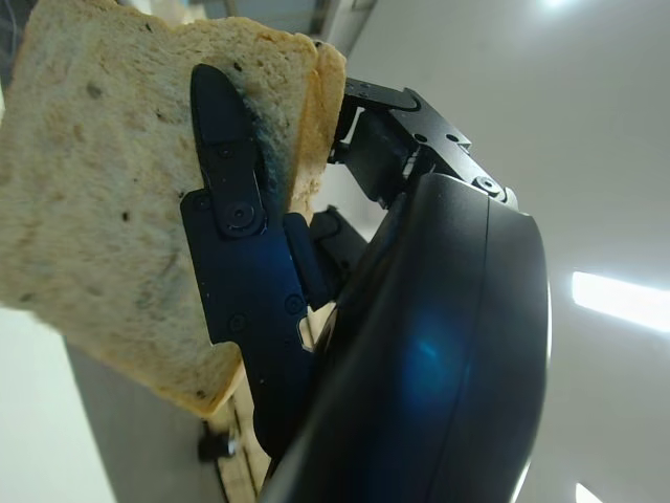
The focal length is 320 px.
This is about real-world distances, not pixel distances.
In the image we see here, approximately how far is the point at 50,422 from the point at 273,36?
58.9cm

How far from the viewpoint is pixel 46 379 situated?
0.442m

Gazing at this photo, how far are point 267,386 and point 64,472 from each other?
0.586 m

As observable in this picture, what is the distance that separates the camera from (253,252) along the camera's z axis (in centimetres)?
7.5

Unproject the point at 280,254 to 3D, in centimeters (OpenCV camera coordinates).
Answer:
(-1.1, 0.2, 7.5)

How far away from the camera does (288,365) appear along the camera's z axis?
7.0cm

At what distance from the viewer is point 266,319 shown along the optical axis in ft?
0.237

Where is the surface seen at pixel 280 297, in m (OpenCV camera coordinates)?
(-0.011, 0.011, 0.073)

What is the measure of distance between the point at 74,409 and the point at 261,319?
1.996 feet

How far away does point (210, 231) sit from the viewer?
7.6 centimetres

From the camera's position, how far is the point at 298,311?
7.3cm

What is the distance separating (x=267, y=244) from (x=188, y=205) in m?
0.022

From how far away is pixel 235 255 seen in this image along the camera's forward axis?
0.246 feet

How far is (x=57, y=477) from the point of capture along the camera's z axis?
0.415 m

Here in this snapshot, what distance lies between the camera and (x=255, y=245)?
0.247 feet

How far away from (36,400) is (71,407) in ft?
0.250

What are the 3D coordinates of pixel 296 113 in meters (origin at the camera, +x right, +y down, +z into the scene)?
(-0.008, -0.038, 0.091)
